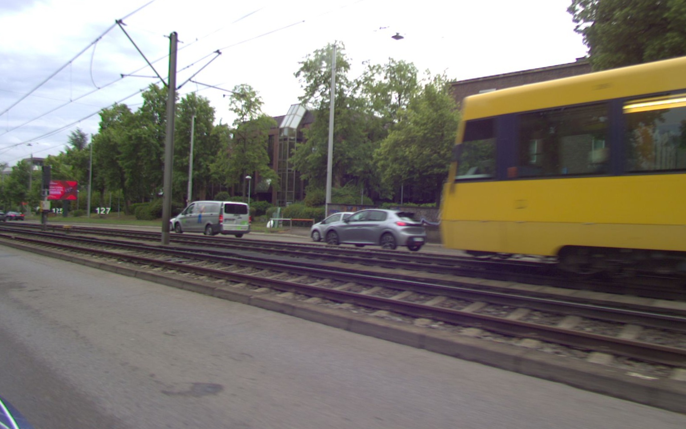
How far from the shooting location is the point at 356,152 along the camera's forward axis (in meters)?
35.1

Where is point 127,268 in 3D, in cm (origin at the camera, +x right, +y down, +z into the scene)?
(-543, 132, 1150)

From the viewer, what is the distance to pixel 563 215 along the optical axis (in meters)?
7.17

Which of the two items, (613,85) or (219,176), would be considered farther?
(219,176)

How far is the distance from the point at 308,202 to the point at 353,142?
8817 millimetres

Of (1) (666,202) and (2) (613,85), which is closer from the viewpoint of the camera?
(1) (666,202)

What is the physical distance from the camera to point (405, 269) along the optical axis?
1011cm

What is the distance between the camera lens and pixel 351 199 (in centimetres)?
3282

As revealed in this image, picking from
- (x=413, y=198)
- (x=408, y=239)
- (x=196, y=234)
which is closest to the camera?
(x=408, y=239)

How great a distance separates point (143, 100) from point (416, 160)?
41.7m

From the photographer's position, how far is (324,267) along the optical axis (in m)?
10.5

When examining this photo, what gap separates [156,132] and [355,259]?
43.9m

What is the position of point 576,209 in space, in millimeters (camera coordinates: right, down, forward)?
(3805, -78, 7073)

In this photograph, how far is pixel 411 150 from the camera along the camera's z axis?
81.6ft

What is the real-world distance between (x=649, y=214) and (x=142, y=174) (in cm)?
5390

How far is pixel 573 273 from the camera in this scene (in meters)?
9.10

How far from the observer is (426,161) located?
2206cm

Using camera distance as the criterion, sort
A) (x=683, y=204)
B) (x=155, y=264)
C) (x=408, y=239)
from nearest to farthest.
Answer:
(x=683, y=204), (x=155, y=264), (x=408, y=239)

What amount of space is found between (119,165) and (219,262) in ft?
155

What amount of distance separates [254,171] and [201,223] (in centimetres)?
2066

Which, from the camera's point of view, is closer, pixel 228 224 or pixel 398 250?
pixel 398 250

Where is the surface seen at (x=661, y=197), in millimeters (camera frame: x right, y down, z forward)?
(4645, -244, 6286)

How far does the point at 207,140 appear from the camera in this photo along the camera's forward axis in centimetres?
4747
